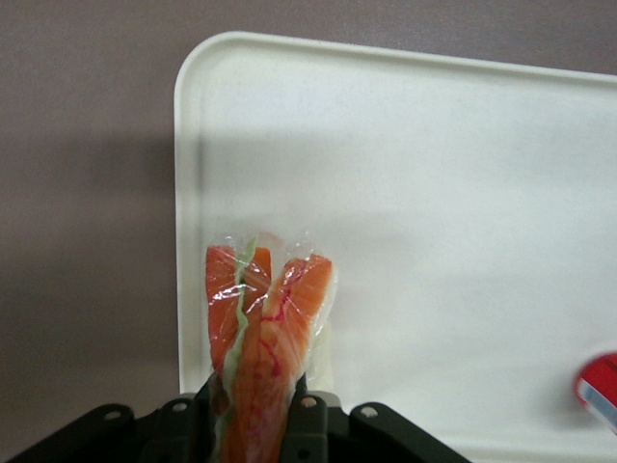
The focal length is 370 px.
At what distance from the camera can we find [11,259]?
9.10 inches

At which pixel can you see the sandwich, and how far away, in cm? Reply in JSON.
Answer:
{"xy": [262, 339], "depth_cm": 13.5}

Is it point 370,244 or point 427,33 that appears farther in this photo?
point 370,244

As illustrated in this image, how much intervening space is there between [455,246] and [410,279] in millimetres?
34

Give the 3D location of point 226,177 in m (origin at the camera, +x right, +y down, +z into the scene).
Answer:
(-0.048, -0.033, 0.212)

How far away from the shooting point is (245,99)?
199 millimetres

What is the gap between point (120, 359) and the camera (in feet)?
0.837

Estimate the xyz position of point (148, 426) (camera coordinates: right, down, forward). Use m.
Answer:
(-0.049, 0.058, 0.112)

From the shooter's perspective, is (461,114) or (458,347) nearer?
(461,114)

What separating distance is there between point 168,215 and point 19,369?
0.530ft

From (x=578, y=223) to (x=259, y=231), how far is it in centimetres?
19.0

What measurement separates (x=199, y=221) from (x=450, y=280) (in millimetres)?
158

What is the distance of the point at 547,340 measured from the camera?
248 millimetres

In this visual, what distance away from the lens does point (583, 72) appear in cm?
19.5

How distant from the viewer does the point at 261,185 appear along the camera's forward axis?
213 millimetres

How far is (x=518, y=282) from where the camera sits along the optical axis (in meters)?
0.234

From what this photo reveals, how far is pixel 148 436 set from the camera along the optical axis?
0.347 feet

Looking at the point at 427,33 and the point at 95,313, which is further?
the point at 95,313
